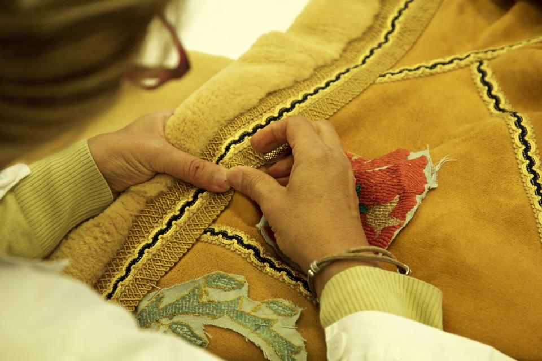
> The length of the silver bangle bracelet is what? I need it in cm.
6.9
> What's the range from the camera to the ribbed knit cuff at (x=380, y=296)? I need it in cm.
39.9
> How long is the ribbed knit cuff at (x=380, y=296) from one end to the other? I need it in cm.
8.1
